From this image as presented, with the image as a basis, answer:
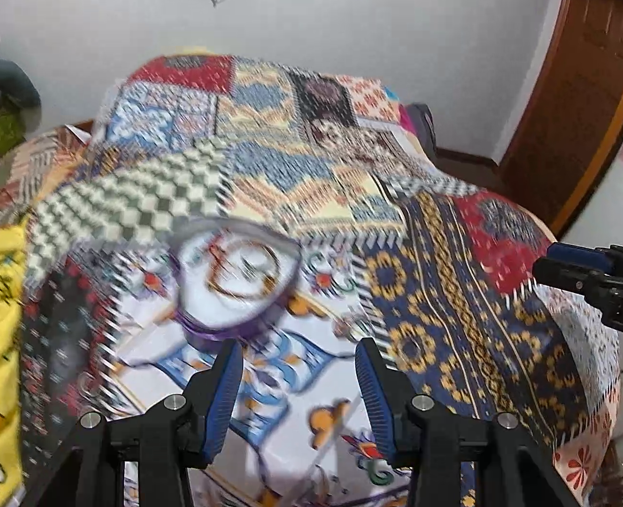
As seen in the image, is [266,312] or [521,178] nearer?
[266,312]

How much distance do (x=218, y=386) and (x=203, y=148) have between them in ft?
0.983

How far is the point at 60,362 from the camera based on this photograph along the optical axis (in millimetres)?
153

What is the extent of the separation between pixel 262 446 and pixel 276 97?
65.5 cm

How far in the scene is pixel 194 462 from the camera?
2.28 inches

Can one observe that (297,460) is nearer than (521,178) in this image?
Yes

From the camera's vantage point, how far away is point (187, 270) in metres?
0.196

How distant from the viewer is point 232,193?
27.1 cm

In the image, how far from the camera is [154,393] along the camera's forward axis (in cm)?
15.0

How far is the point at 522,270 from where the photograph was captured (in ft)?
0.855

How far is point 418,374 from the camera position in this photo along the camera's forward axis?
0.652 feet

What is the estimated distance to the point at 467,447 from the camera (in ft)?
0.195

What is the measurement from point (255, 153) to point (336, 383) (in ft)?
0.832

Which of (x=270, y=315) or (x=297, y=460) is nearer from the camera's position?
(x=297, y=460)

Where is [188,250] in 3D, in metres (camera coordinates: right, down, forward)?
(-0.091, -0.003, 0.207)

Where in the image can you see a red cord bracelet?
(241,274)

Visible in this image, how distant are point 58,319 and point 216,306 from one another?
143 mm

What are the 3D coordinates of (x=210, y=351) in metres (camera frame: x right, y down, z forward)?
(-0.066, 0.064, 0.180)

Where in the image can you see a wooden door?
(588, 86)
